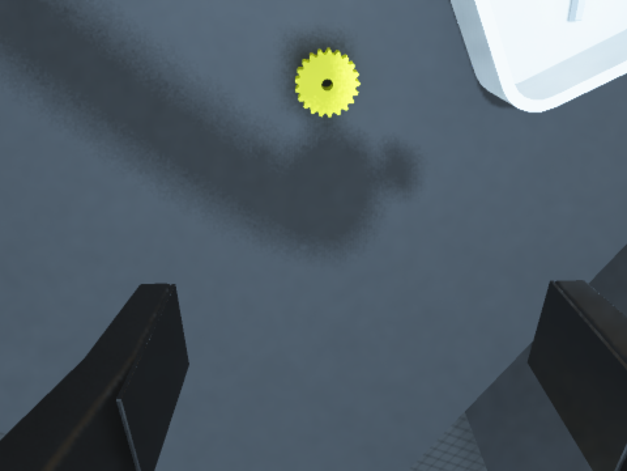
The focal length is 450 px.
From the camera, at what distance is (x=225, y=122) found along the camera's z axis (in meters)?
0.34

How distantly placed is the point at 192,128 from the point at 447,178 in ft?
0.66

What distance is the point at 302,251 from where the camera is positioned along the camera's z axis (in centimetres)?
39.1

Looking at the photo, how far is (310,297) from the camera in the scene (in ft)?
1.36

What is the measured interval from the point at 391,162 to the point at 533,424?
65.3 cm

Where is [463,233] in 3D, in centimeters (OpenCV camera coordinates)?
(12.7, -0.2, 38.7)

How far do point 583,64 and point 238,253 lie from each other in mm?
287

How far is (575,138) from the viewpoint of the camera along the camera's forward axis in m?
0.35

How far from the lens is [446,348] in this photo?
0.45 m

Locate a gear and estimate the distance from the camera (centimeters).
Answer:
[319,73], 30.7 centimeters

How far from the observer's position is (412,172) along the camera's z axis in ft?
1.17

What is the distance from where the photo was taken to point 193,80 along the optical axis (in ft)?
1.05

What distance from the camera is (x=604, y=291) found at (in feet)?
2.48

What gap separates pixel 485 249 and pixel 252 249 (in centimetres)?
20.1

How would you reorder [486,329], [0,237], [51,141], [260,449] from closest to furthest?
[51,141] → [0,237] → [486,329] → [260,449]

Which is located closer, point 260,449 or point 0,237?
point 0,237

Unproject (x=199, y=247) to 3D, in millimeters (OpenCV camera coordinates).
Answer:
(-98, 11, 387)

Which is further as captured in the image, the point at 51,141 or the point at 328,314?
the point at 328,314
